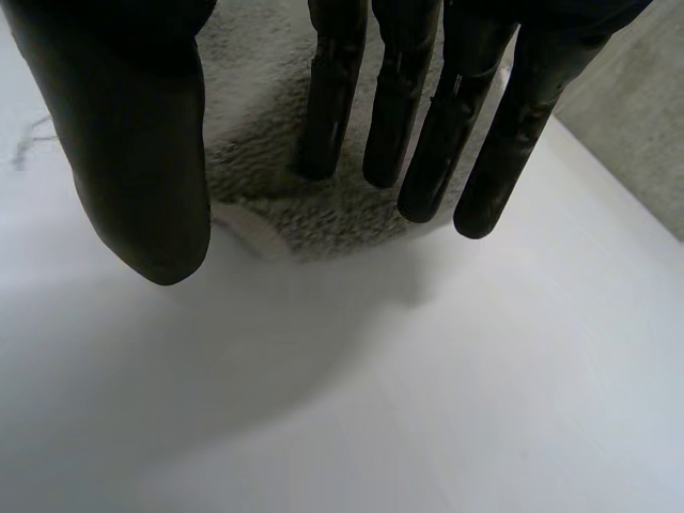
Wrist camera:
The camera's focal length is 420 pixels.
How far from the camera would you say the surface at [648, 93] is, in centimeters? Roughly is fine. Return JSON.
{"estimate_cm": 50}
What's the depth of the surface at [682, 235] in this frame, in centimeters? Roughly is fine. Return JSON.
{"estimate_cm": 50}
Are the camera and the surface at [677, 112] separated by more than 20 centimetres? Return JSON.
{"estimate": true}
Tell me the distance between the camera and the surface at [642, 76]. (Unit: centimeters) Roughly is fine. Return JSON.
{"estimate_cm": 50}
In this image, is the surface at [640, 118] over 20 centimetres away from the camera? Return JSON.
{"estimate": true}
